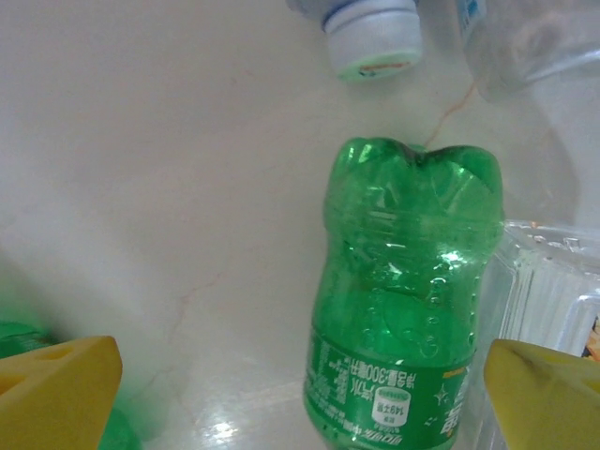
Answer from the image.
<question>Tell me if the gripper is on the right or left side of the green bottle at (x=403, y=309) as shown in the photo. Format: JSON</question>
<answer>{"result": "left"}</answer>
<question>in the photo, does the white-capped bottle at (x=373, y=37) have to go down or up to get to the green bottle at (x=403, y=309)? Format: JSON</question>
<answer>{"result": "down"}</answer>
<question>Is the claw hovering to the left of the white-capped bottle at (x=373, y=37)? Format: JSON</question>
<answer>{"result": true}</answer>
